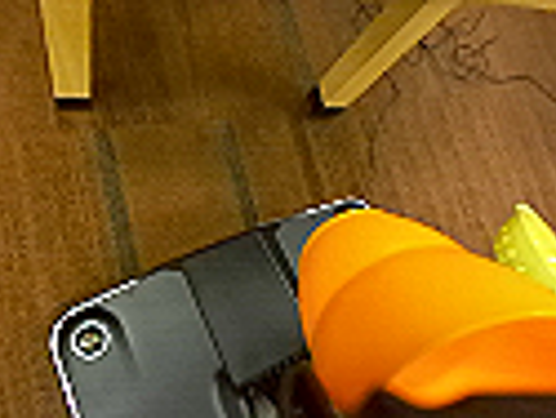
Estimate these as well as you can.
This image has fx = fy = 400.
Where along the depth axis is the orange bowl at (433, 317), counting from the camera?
It's about 140 millimeters away.
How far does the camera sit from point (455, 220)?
Its depth is about 1307 millimeters.
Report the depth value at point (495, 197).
1392 millimeters.
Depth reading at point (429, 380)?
I'd estimate 144 millimeters.
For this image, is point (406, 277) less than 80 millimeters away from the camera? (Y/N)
N
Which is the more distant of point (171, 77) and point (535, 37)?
Point (535, 37) sits farther back.
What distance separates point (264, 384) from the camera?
684 millimeters.
